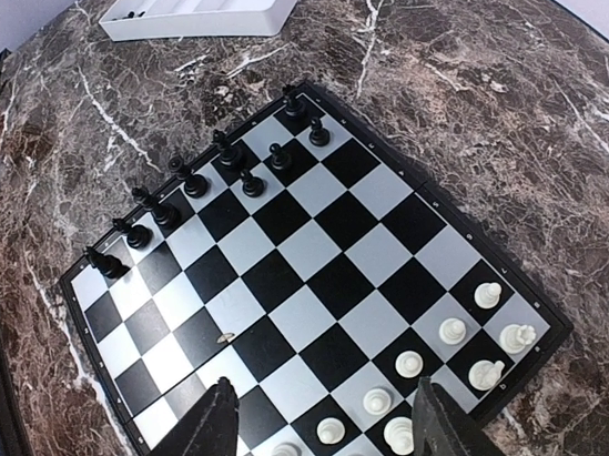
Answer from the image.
Lateral offset, tool tip to the tiny black plastic chessman at column 105, row 264?
[A] left 0.166 m [B] right 0.166 m
A
Compute the distance from the fingertips to the black chessmen at column 194, row 182.
[A] 0.220 m [B] 0.354 m [C] 0.917 m [D] 0.570 m
A
hey which is nearer the gripper tips, the black pawn at column 138, row 234 or the board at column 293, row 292?
[A] the board [B] the black pawn
A
What's the approach distance from the fingertips to the tiny black plastic chessman at column 105, row 264?
[A] 0.150 m [B] 0.323 m [C] 0.070 m
A
